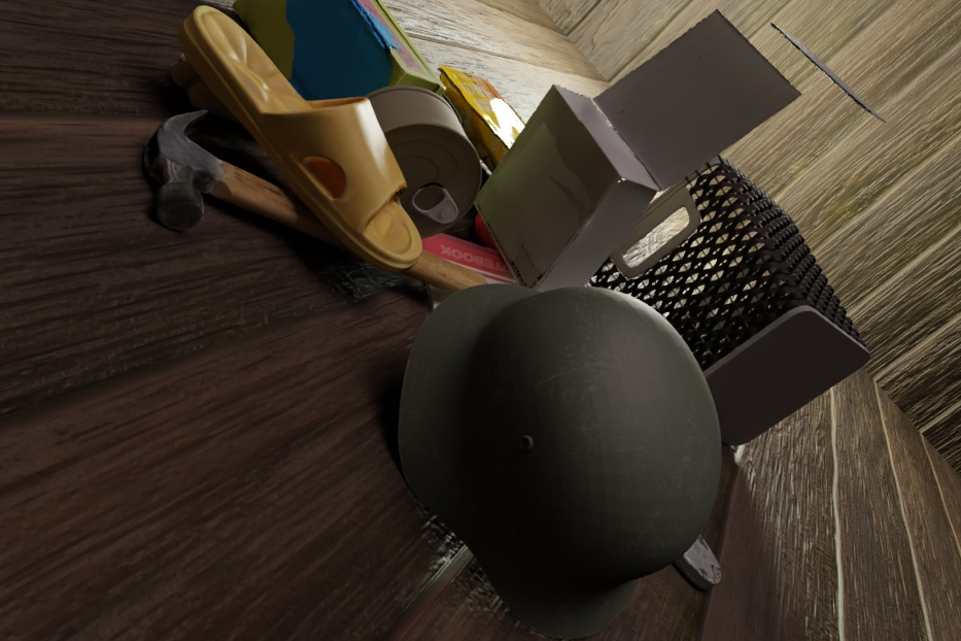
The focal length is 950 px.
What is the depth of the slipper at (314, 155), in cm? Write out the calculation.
Edge pixels: (197, 6), (412, 266)
Physical span across the line of sight ≈ 26.9 cm
Span in pixels = sqrt((412 - 197)^2 + (266 - 6)^2) = 337 px
Distance = focal length * physical span / span in pixels = 950 * 26.9 / 337 = 75.8 cm
